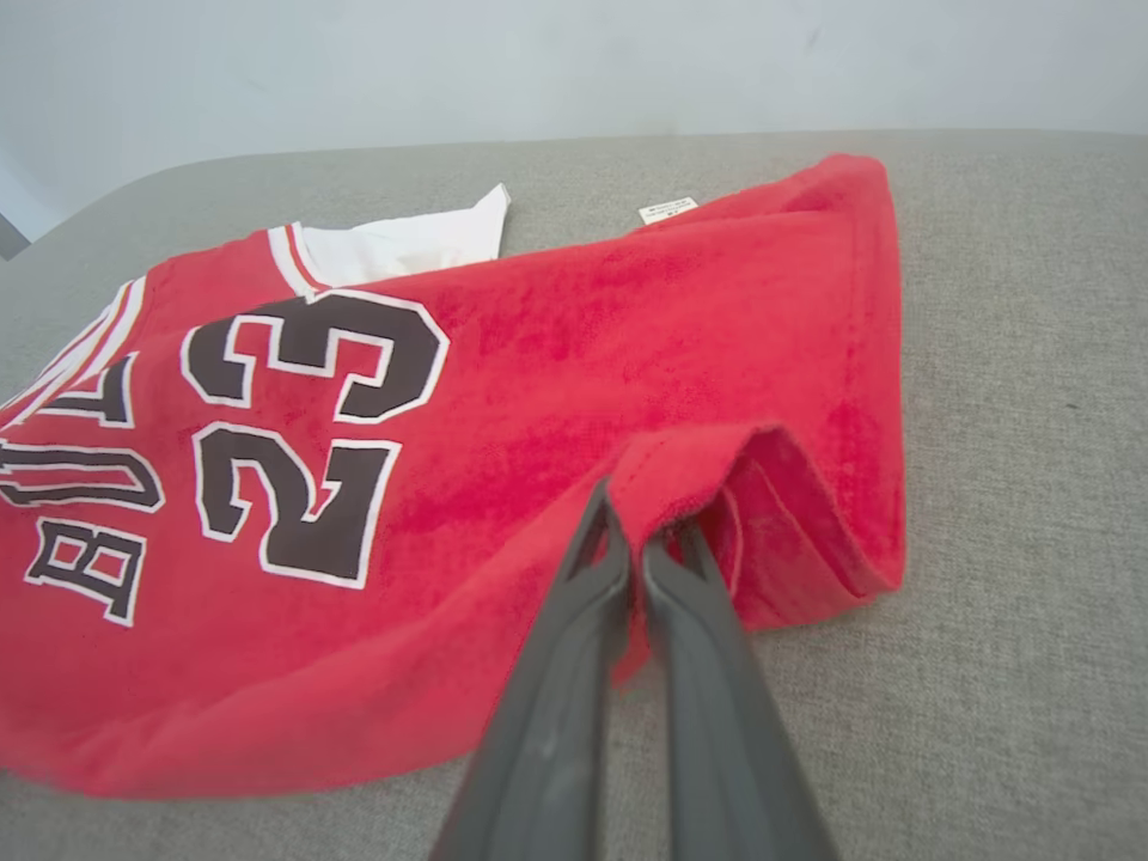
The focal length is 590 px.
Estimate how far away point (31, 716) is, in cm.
15.1
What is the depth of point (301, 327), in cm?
17.5
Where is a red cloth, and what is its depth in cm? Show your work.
Position in the image: (230, 545)
Endpoints: (366, 286), (429, 765)
Size in the image = √((429 - 366)² + (765 - 286)²) = 483 px
Real size ≈ 13.5 cm
Depth = focal length · real size / size in the image = 590 · 13.5 / 483 = 16.5 cm
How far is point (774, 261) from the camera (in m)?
0.186
